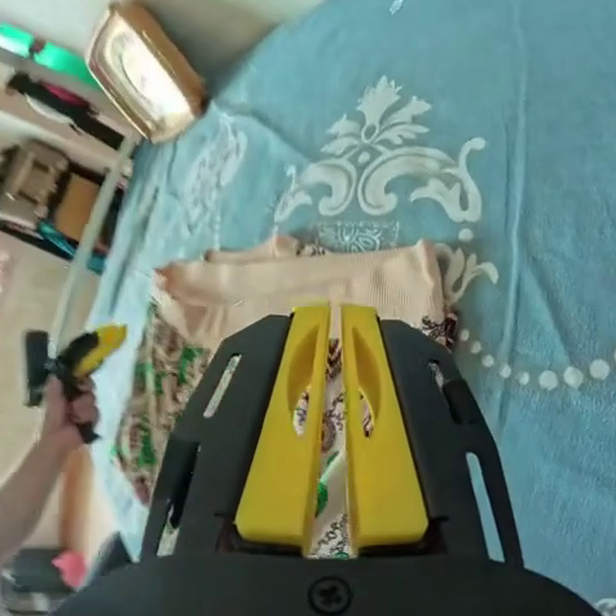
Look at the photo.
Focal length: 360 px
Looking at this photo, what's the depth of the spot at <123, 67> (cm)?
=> 92.5 cm
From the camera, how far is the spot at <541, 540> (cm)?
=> 16.5 cm
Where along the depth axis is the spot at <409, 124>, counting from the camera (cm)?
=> 34.0 cm
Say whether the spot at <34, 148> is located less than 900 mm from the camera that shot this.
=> no
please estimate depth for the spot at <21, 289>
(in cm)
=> 291.1 cm
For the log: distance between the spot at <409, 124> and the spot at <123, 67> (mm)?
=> 1075 mm
